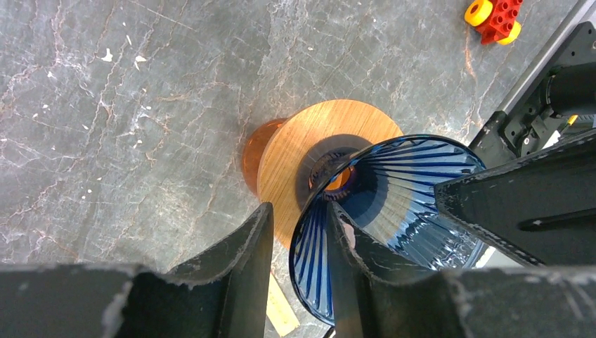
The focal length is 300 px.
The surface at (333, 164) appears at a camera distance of 17.1 cm.
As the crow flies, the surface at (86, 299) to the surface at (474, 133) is 42.8 cm.
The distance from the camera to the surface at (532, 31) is 38.8 cm.
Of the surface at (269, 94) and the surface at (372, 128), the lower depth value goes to the surface at (372, 128).
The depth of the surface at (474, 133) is 38.2 cm.
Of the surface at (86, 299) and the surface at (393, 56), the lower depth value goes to the surface at (86, 299).
